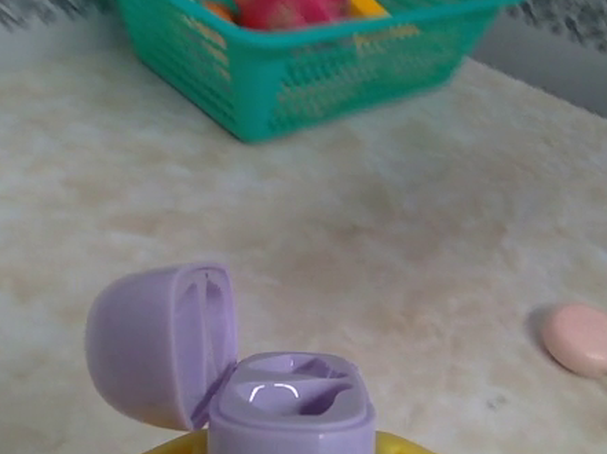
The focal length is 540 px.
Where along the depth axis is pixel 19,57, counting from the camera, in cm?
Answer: 49.8 centimetres.
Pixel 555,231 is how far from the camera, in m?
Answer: 0.429 metres.
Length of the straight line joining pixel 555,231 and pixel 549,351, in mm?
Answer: 137 millimetres.
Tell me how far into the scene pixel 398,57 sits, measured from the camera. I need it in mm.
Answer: 492 millimetres.
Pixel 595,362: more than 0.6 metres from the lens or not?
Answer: Nope.
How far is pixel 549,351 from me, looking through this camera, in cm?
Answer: 32.2 centimetres.
